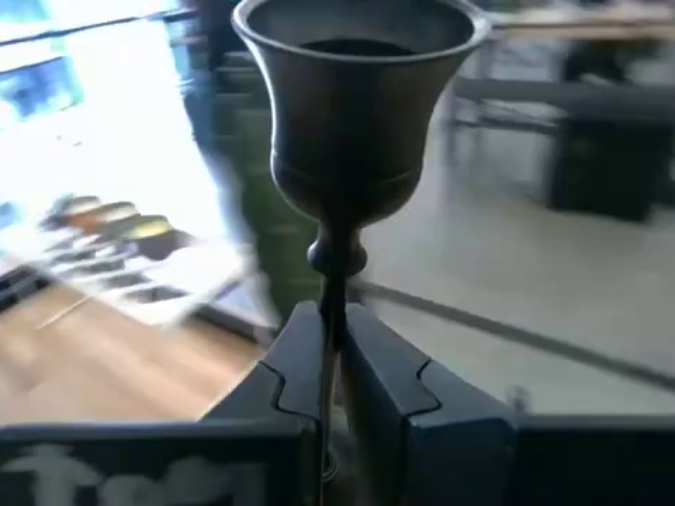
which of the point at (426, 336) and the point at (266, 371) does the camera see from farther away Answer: the point at (426, 336)
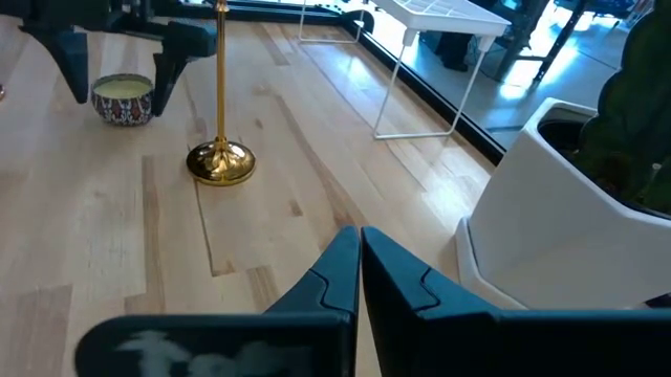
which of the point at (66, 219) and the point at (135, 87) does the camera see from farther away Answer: the point at (135, 87)
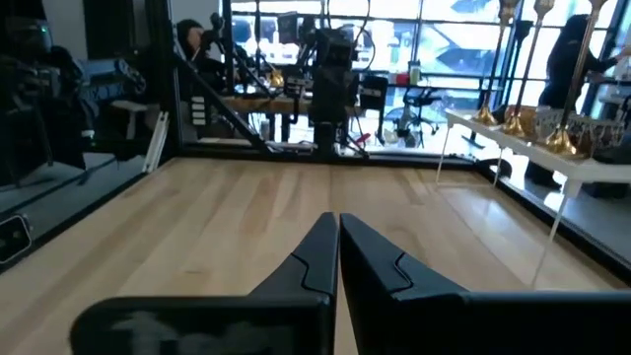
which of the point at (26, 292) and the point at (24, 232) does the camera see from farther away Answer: the point at (24, 232)
